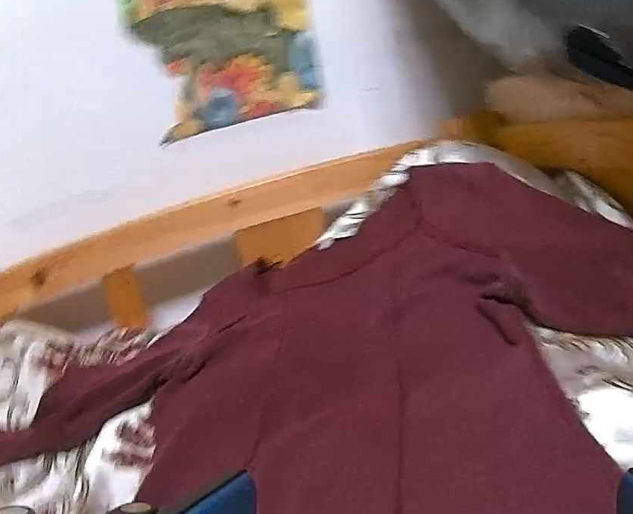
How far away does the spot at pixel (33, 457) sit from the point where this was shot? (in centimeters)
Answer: 53.1 centimeters
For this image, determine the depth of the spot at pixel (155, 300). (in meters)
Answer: 0.766 meters
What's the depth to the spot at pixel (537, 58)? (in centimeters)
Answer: 52.6 centimeters
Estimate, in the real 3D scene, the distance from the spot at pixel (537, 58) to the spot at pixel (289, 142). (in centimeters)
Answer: 39.1 centimeters
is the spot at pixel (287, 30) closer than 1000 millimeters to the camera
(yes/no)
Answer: yes
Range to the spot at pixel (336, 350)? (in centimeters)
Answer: 50.5 centimeters
